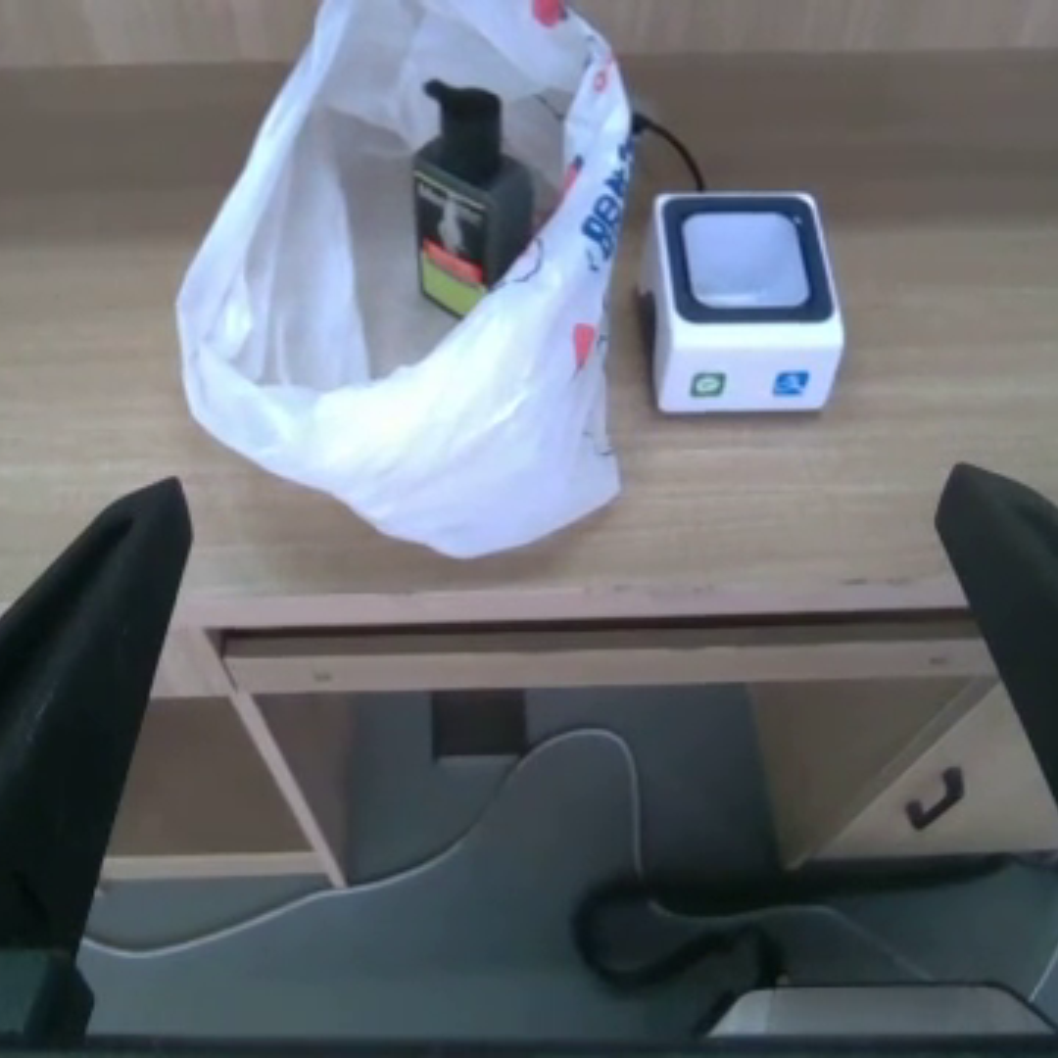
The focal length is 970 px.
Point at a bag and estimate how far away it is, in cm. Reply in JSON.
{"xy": [427, 412], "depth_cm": 42.6}
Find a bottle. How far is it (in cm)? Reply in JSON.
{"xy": [474, 189], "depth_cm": 50.2}
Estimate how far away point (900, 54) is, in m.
0.748
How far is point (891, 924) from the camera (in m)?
1.071
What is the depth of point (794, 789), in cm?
104.9
